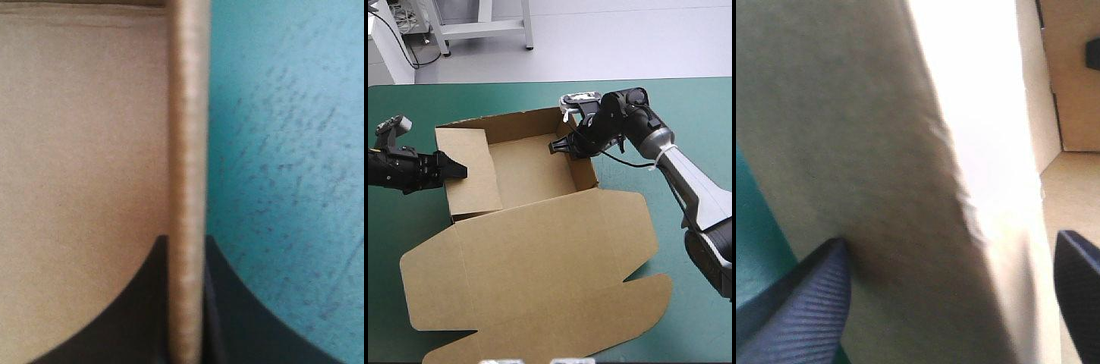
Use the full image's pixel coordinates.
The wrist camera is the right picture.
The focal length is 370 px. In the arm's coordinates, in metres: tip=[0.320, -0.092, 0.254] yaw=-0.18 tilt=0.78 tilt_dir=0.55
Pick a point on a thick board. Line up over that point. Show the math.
Thick board: at (897, 151)
Spot straight below the gripper: (952, 261)
Gap right in the image ≈ -0.031 m
Gap up in the image ≈ 0.031 m
Image right, in the arm's axes = (cos(yaw), sin(yaw)) = (cos(-0.18), sin(-0.18)) = (0.984, -0.179)
Image up, in the arm's axes = (-sin(yaw), cos(yaw)) = (0.179, 0.984)
Move = gap right * image right + gap up * image up = -0.031 * (0.984, -0.179) + 0.031 * (0.179, 0.984) = (-0.025, 0.036) m
Goal = tip + move = (0.320, -0.092) + (-0.025, 0.036) = (0.295, -0.056) m
Length of the move = sqrt((-0.025)^2 + 0.036^2) = 0.044 m
Lined up to begin with (within 0.02 m)? 0.044 >= 0.02, so no
